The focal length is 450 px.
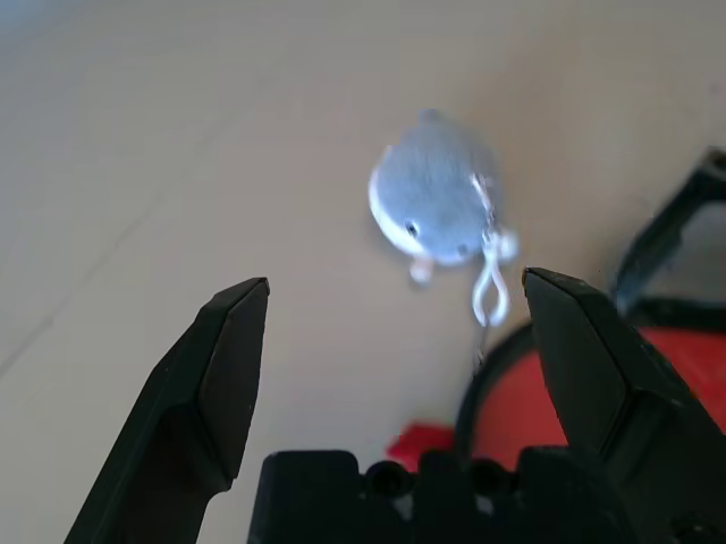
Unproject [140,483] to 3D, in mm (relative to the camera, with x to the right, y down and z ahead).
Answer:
(-33, 31, 65)

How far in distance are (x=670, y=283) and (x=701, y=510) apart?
221 millimetres

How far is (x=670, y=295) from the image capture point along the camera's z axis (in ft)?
0.78

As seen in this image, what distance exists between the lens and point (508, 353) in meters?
0.23

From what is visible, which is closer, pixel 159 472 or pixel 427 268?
pixel 159 472

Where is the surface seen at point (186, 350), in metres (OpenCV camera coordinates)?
(-0.034, 0.015, 0.086)

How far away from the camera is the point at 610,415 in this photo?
0.259 feet

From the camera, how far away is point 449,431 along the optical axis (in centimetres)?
21.9

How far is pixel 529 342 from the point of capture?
9.26 inches

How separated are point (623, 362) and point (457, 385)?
0.16m

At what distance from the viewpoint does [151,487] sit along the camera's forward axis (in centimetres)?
6.8

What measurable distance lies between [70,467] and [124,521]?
0.756 feet

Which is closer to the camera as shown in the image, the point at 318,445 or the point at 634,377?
the point at 634,377

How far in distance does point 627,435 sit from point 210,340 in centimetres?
7.8

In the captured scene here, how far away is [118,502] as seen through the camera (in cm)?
6.1

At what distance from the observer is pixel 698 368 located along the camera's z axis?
21.0cm

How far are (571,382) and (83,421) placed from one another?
0.888 feet

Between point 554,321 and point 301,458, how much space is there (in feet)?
0.23

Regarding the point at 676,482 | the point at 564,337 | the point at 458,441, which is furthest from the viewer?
the point at 458,441

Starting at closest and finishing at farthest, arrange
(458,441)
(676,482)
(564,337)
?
(676,482), (564,337), (458,441)

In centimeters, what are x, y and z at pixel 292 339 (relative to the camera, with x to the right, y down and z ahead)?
(-4.3, 3.9, 27.0)

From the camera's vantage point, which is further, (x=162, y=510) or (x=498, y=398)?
(x=498, y=398)

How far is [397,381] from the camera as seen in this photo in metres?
0.24
